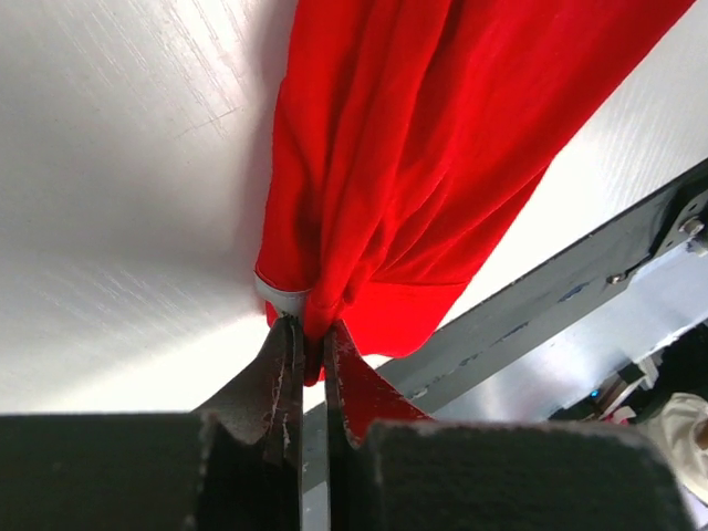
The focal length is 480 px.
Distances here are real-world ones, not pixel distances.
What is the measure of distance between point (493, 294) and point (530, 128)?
0.488 ft

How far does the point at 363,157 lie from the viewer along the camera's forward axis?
0.11 m

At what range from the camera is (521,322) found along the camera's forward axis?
322 millimetres

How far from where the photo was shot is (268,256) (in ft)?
0.42

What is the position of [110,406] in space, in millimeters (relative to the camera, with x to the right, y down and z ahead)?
(-85, 49, 157)

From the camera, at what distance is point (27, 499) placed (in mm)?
26

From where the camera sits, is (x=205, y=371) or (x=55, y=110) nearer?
(x=55, y=110)

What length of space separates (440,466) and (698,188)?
34.2cm

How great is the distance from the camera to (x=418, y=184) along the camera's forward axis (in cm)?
11.9

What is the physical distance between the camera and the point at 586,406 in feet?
2.70

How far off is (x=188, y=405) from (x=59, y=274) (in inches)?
3.54

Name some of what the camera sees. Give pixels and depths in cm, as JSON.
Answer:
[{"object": "red cloth", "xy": [399, 144], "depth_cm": 10.7}]

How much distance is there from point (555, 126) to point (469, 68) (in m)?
0.04

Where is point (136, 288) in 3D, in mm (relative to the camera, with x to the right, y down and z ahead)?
(-61, 6, 127)

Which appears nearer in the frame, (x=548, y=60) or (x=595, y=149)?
(x=548, y=60)

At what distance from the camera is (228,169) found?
0.384ft

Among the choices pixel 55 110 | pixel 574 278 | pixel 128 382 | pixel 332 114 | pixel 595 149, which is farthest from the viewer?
pixel 574 278

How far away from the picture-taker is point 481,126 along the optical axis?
0.13 metres
